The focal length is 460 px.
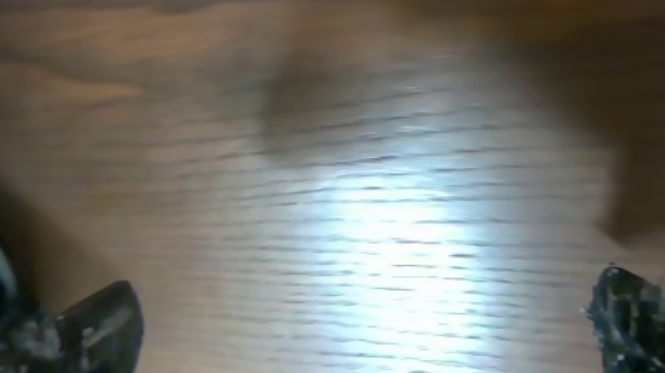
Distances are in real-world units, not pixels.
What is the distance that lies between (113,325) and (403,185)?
0.230 ft

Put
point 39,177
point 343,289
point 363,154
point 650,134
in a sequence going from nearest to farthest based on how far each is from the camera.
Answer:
1. point 650,134
2. point 363,154
3. point 343,289
4. point 39,177

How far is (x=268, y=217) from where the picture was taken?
0.135 metres

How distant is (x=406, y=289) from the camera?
0.428 ft

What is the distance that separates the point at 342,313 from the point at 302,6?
8.8 cm

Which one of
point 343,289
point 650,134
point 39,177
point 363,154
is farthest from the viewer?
point 39,177

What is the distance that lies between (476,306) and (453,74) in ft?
0.208

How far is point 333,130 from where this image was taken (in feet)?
0.383

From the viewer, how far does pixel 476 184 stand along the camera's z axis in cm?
11.1

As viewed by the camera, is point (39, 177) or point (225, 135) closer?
point (225, 135)

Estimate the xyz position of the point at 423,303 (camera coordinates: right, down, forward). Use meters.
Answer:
(0.026, 0.033, 0.131)

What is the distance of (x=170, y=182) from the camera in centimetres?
14.1

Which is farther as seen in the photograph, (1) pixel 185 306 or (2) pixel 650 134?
(1) pixel 185 306

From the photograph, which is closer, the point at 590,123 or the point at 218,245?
the point at 590,123

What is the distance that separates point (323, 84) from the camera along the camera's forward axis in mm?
113

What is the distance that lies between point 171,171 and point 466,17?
0.093 metres

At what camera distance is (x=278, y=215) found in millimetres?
133

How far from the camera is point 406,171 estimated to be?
0.115 metres

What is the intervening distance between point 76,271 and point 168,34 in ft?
0.326

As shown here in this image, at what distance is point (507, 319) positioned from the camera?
0.124 metres

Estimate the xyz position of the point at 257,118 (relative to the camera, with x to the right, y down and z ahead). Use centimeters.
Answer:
(-2.0, -1.8, 12.2)

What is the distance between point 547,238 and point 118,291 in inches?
3.78

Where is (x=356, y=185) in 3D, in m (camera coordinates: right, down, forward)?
(0.006, 0.000, 0.122)
